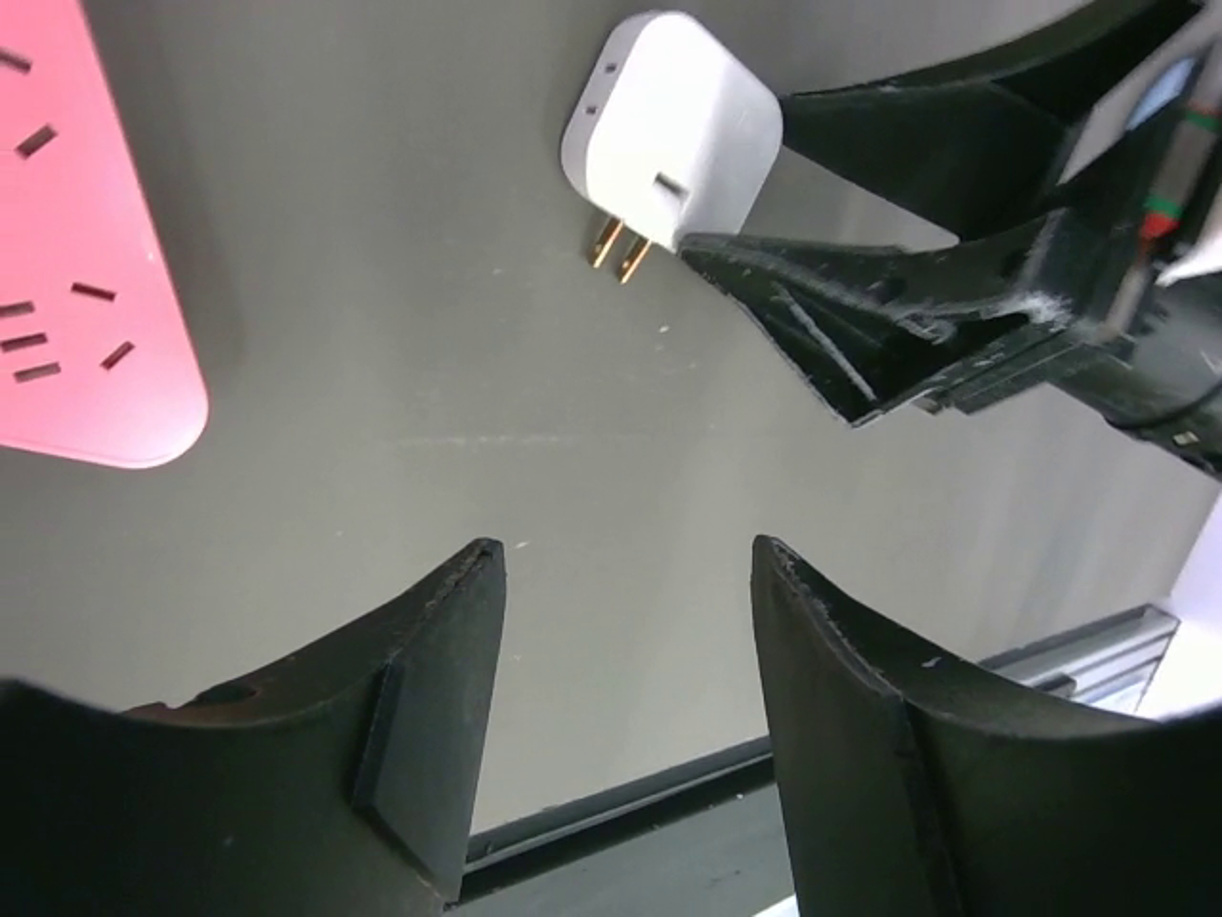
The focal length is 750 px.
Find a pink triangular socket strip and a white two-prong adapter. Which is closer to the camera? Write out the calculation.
Pink triangular socket strip: pixel (100, 371), depth ~ 15.2 cm
White two-prong adapter: pixel (673, 138), depth ~ 21.9 cm
Depths: 15.2 < 21.9
Closer: pink triangular socket strip
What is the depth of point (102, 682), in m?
0.212
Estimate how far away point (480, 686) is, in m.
0.127
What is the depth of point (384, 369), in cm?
21.9
